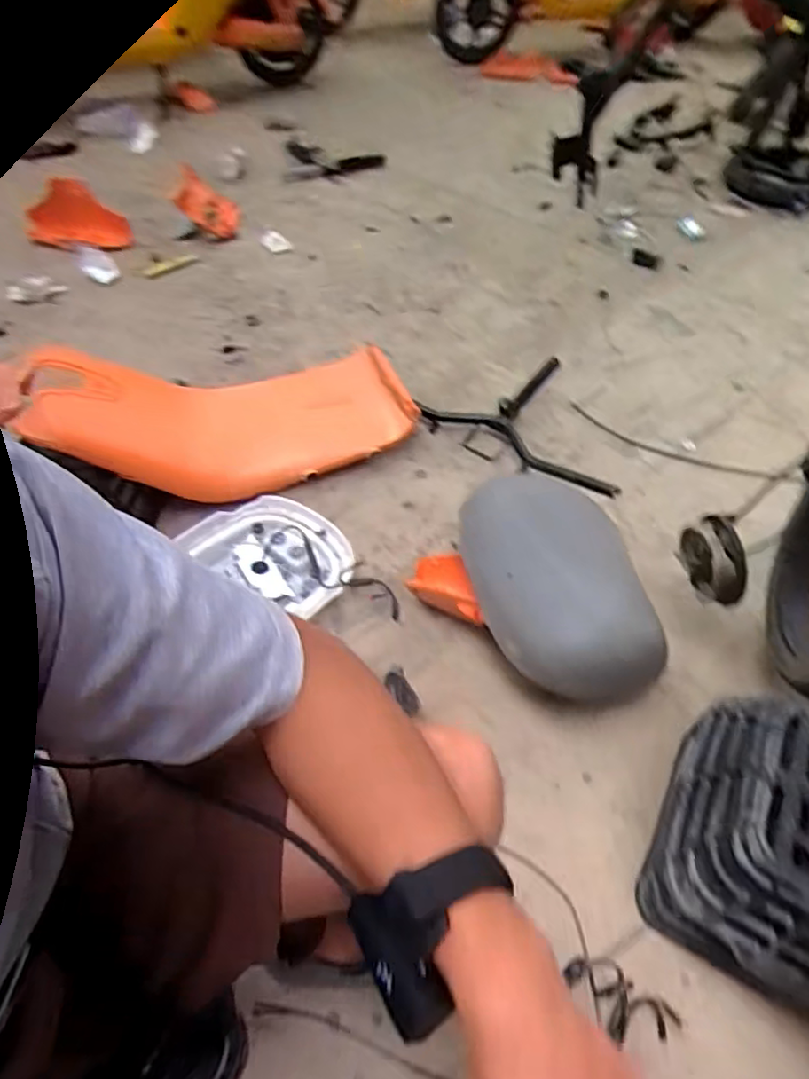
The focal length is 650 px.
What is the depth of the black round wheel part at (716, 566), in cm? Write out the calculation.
Opposite edges: (717, 514), (718, 604)
Real span ~ 12.3 cm
Apparent span = sqrt((718 - 717)**2 + (604 - 514)**2) = 90 px
Depth = focal length * real span / apparent span = 650 * 12.3 / 90 = 88.8 cm
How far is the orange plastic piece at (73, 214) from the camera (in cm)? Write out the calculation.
Opposite edges: (26, 221), (130, 227)
Real span ~ 25.6 cm
Apparent span = sqrt((130 - 26)**2 + (227 - 221)**2) = 104 px
Depth = focal length * real span / apparent span = 650 * 25.6 / 104 = 160.0 cm
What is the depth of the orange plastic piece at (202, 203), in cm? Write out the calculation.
Opposite edges: (178, 185), (237, 234)
Real span ~ 20.1 cm
Apparent span = sqrt((237 - 178)**2 + (234 - 185)**2) = 77 px
Depth = focal length * real span / apparent span = 650 * 20.1 / 77 = 169.7 cm
